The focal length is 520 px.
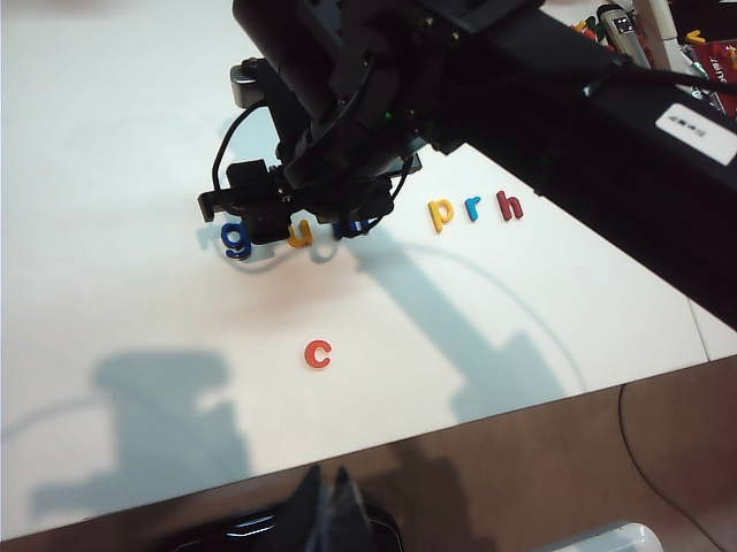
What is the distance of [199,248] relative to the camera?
0.447m

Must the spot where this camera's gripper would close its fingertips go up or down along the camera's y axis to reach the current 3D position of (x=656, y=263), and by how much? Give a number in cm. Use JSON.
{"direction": "up", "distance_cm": 4.3}

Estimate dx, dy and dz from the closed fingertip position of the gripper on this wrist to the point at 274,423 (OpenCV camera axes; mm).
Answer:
(-75, 81, 331)

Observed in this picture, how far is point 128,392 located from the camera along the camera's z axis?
1.326 feet

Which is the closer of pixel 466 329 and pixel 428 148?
pixel 466 329

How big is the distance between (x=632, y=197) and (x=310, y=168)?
19.6 cm

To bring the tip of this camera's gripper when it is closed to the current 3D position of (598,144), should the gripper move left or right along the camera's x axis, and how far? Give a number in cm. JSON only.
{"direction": "right", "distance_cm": 8.4}

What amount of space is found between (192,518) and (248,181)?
0.893m

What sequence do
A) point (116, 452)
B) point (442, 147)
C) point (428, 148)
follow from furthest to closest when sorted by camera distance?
point (428, 148), point (116, 452), point (442, 147)

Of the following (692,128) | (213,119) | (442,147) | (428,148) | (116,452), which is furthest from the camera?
(428,148)

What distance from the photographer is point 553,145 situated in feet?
0.616

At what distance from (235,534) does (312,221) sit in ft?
2.553

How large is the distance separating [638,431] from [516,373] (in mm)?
1029

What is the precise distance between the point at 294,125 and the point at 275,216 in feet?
0.206

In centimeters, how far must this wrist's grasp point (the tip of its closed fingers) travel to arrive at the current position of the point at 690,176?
14.5

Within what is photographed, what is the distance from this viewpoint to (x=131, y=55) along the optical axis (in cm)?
47.7

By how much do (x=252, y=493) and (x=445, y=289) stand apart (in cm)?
77.4

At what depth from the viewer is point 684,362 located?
21.51 inches

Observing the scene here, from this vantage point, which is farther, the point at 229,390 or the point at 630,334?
the point at 630,334

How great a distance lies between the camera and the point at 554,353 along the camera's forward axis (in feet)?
1.671

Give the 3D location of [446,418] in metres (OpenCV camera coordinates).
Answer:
(0.060, 0.125, 0.464)

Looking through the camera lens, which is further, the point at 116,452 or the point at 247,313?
the point at 247,313

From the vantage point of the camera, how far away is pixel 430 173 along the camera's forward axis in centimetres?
52.7

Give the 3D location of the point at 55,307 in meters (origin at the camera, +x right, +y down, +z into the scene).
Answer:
(-0.249, 0.023, 0.407)

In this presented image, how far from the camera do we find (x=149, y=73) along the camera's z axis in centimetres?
47.7

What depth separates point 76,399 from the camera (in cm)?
39.4

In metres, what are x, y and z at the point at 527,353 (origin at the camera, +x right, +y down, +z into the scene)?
(0.143, 0.073, 0.502)
